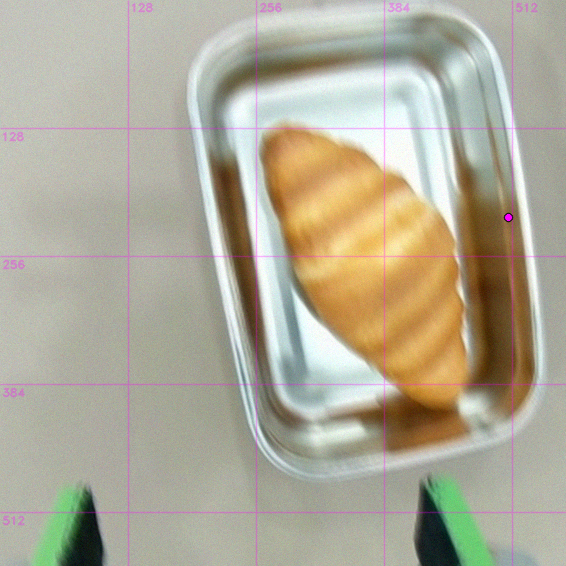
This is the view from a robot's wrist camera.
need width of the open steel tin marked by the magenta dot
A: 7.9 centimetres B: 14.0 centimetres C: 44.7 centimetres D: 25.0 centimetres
B
